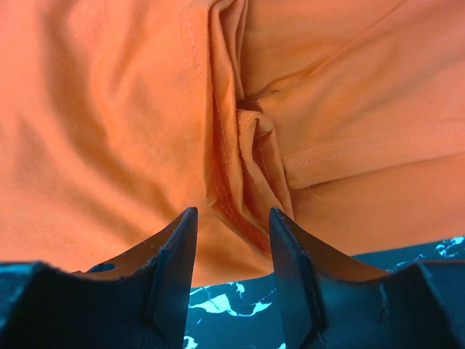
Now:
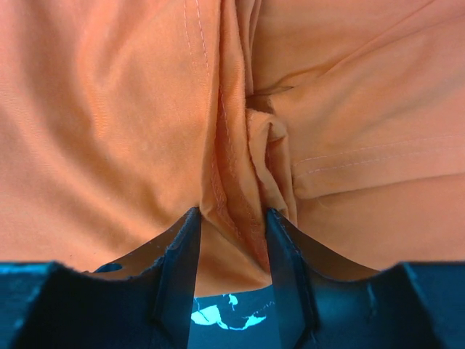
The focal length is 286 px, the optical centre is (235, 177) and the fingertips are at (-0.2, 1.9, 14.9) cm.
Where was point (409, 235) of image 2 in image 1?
[396, 217]
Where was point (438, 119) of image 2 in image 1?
[411, 110]
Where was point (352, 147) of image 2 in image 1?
[335, 140]
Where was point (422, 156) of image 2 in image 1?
[400, 144]
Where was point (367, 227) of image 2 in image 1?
[357, 211]
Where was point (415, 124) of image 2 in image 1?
[390, 116]
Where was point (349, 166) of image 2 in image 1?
[334, 157]
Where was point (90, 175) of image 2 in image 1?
[106, 179]
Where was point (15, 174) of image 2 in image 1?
[43, 182]
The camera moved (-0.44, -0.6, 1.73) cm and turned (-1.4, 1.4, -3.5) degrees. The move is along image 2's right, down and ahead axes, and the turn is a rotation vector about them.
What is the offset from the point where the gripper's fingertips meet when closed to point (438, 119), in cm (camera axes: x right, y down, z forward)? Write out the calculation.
Match in image 1: (411, 110)
Lens distortion: small
With the camera's turn undone = (411, 110) rotated by (1.4, -1.4, 3.5) degrees = (406, 114)
Shift in x = 406 − 438 = -32 px
Pixels from centre = 406 − 235 = 171 px
Depth = (focal length × move right − pixels from centre × move ahead) ÷ shift = (286 × (-0.44) − 171 × 1.73) ÷ (-32) = (-125.84 − 295.83) ÷ (-32) = -421.67 ÷ (-32) = 13.2 cm
Right of the camera = (x − centre x) × depth ÷ focal length = (438 − 235) × 13.2 ÷ 286 = 9.4 cm
Down from the camera = (y − centre y) × depth ÷ focal length = (119 − 177) × 13.2 ÷ 286 = -2.7 cm
Offset = (right, down, depth) − fingertips = (9.4, -2.7, 13.2) − (-0.2, 1.9, 14.9) = (9.6, -4.6, -1.7) cm
Between the fingers? no
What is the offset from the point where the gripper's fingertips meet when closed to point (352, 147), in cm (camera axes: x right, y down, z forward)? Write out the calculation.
Match in image 1: (335, 140)
Lens distortion: small
With the camera's turn undone = (335, 140) rotated by (1.4, -1.4, 3.5) degrees = (330, 139)
Shift in x = 330 − 352 = -22 px
Pixels from centre = 330 − 235 = 95 px
Depth = (focal length × move right − pixels from centre × move ahead) ÷ shift = (286 × (-0.44) − 95 × 1.73) ÷ (-22) = (-125.84 − 164.35) ÷ (-22) = -290.19 ÷ (-22) = 13.2 cm
Right of the camera = (x − centre x) × depth ÷ focal length = (352 − 235) × 13.2 ÷ 286 = 5.4 cm
Down from the camera = (y − centre y) × depth ÷ focal length = (147 − 177) × 13.2 ÷ 286 = -1.4 cm
Offset = (right, down, depth) − fingertips = (5.4, -1.4, 13.2) − (-0.2, 1.9, 14.9) = (5.6, -3.3, -1.7) cm
Between the fingers? no
